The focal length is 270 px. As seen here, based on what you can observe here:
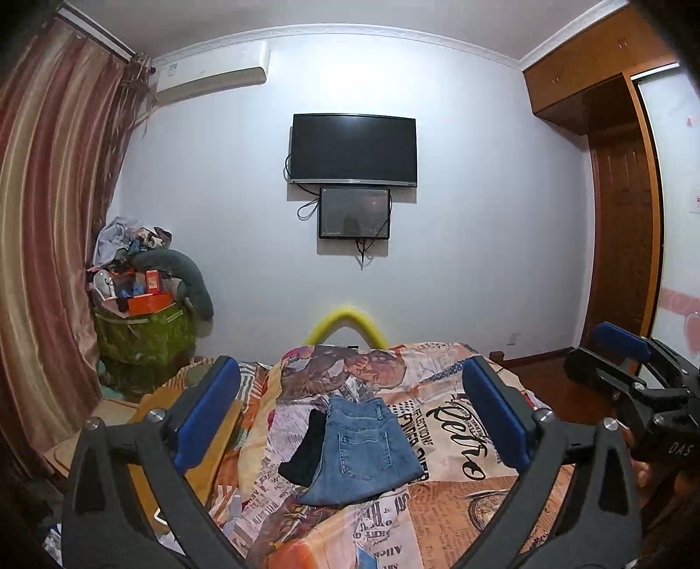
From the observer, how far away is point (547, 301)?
175.2 centimetres

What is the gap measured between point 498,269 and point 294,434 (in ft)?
5.434

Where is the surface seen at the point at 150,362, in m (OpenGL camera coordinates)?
(-1.104, -0.441, -1.125)

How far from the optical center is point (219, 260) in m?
1.532

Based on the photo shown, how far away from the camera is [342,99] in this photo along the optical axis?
4.591ft

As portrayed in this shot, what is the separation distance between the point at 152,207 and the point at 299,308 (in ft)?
4.171

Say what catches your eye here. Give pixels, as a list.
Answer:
- bed [460,516]

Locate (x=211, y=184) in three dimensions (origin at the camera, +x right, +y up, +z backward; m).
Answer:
(-0.878, 0.618, -1.451)

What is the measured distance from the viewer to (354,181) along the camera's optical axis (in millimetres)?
1433

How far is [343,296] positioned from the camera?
5.318ft

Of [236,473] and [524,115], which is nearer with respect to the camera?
[236,473]

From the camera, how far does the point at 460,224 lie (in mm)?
1589

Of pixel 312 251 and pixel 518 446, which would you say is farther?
pixel 312 251

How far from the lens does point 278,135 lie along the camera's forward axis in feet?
4.677

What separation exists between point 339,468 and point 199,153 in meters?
1.828

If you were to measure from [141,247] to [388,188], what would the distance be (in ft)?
5.023

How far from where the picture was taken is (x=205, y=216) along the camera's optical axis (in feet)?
4.862

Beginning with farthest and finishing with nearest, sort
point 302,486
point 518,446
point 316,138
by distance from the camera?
point 316,138 → point 302,486 → point 518,446
